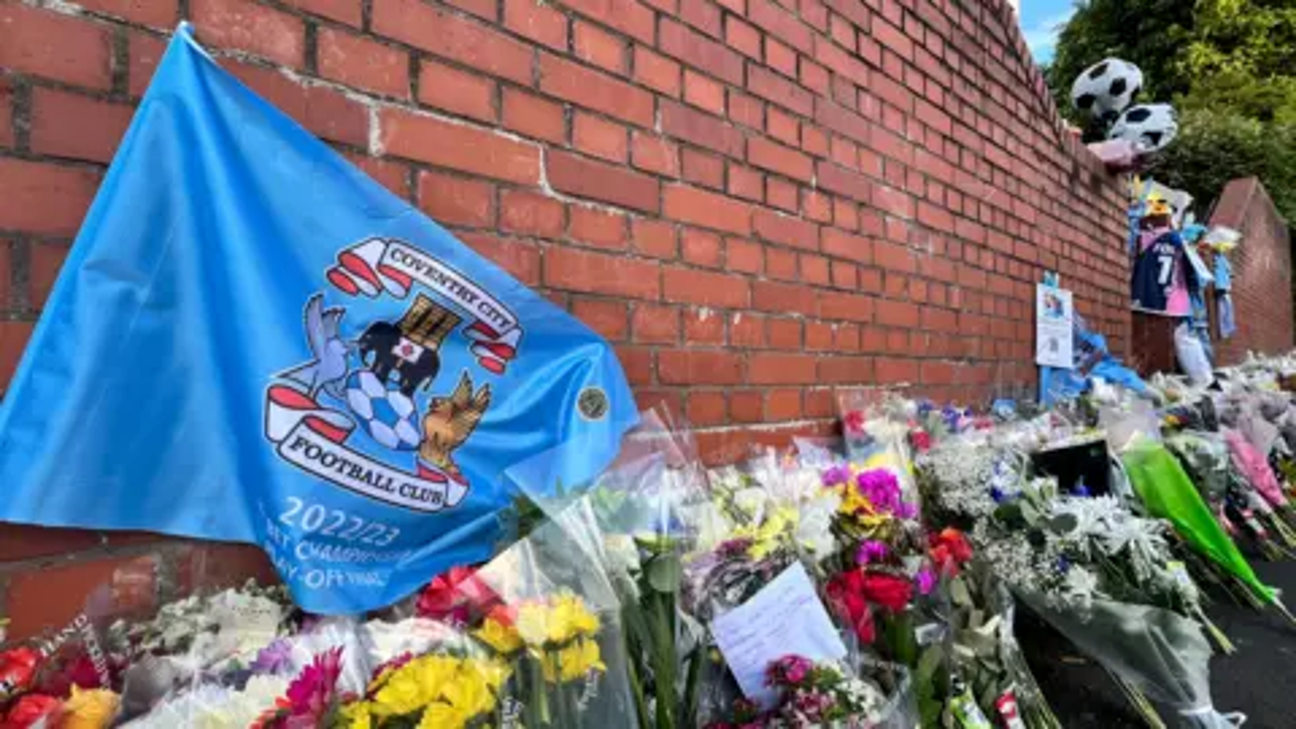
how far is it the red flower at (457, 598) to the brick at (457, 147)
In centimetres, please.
62.0
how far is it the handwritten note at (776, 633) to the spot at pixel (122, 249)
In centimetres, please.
80.5
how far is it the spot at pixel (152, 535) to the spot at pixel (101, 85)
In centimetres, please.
46.8
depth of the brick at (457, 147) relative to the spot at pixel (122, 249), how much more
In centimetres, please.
33.7
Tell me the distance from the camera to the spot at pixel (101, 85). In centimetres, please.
107.4
